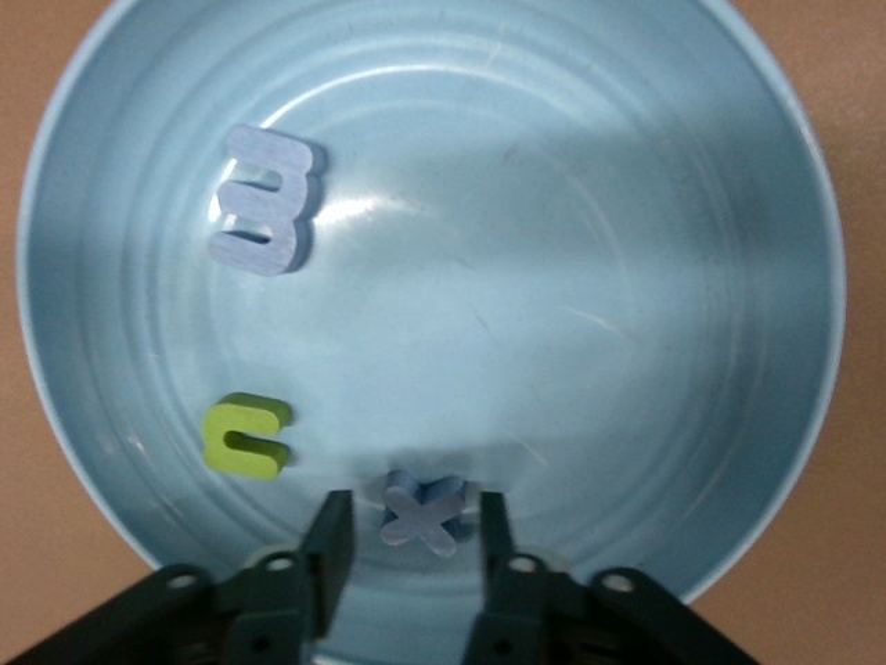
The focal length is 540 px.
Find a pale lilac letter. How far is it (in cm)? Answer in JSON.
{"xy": [262, 201], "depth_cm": 14.0}
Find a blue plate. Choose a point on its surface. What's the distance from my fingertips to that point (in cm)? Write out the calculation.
Where the fingertips would meet: at (413, 541), depth ≈ 16.4 cm
Blue plate: at (580, 277), depth ≈ 14.4 cm
Forward = object depth − fingertip depth = 14.4 − 16.4 = -2.0 cm
Right of the fingertips ≈ 4.6 cm
Down from the fingertips ≈ -7.9 cm
Distance = √(forward² + right² + down²) = √((-2.0)² + 4.6² + (-7.9)²) = 9.4 cm
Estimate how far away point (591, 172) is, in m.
0.14
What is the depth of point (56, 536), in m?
0.19
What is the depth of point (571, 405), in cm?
15.4
